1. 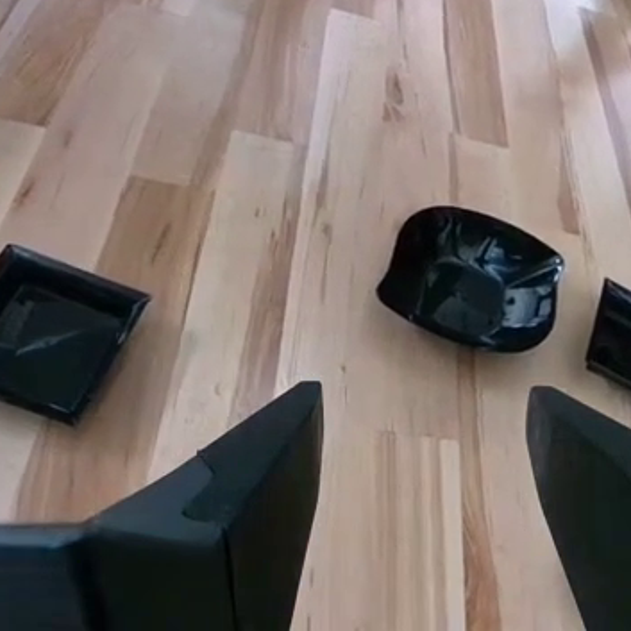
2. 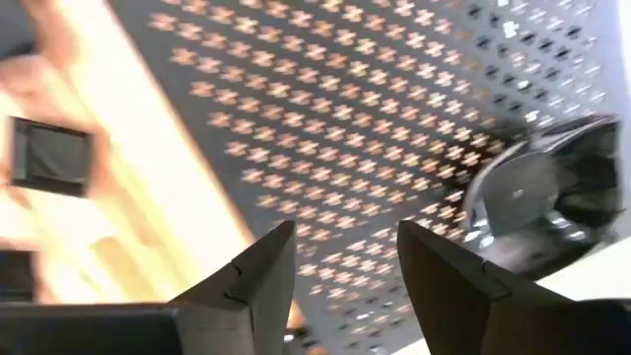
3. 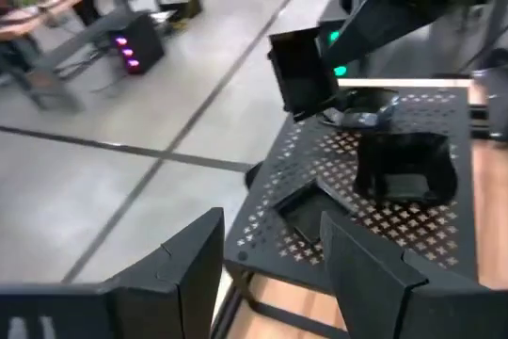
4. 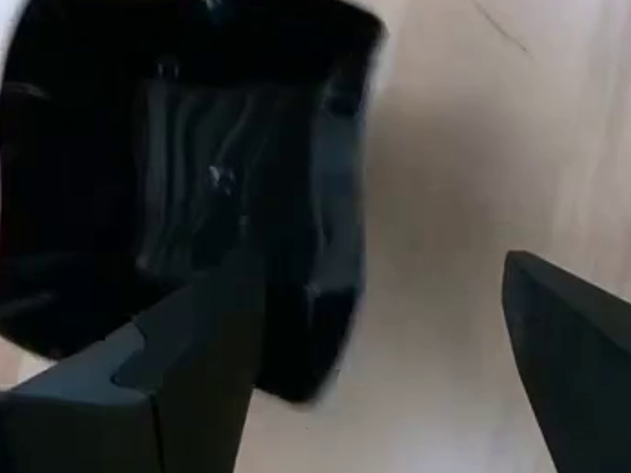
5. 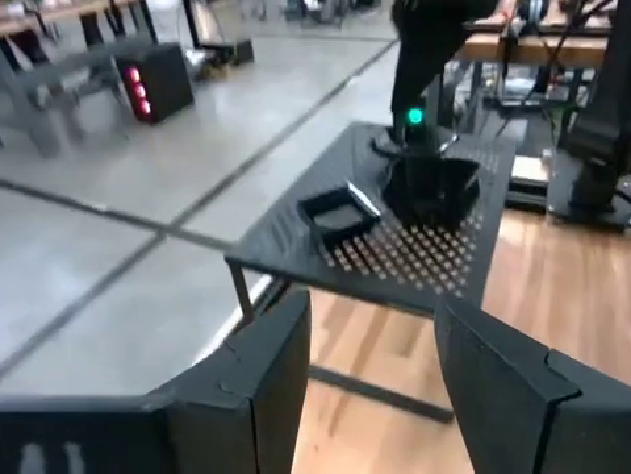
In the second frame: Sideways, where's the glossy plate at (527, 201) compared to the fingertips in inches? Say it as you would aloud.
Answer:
right by nine inches
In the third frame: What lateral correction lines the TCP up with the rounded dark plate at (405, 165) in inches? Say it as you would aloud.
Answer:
right by six inches
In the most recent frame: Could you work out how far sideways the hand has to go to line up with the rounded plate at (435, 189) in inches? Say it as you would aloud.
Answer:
right by three inches
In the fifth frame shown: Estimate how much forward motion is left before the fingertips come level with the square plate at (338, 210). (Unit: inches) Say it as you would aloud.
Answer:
twelve inches
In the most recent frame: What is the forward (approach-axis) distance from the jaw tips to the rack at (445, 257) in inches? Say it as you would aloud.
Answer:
ten inches
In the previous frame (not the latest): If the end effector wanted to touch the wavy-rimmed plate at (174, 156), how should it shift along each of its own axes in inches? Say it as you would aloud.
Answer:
left by two inches, up by zero inches and forward by two inches
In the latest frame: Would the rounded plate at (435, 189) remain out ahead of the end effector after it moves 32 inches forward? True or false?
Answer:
false
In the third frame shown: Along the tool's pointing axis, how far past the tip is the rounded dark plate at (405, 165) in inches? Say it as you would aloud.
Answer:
eight inches
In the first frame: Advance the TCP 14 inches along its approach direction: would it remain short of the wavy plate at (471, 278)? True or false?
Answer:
false
